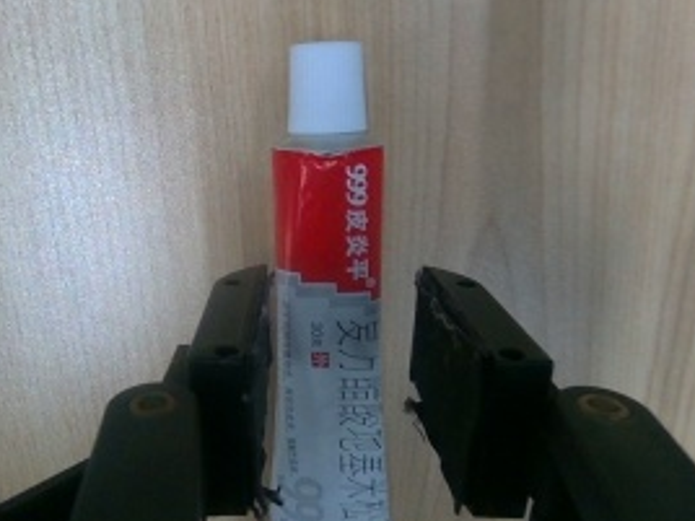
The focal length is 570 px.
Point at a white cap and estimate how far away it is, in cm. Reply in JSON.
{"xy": [328, 102], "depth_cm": 8.3}
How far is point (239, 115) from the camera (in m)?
0.117
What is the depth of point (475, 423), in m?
0.075
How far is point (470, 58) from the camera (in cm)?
11.8
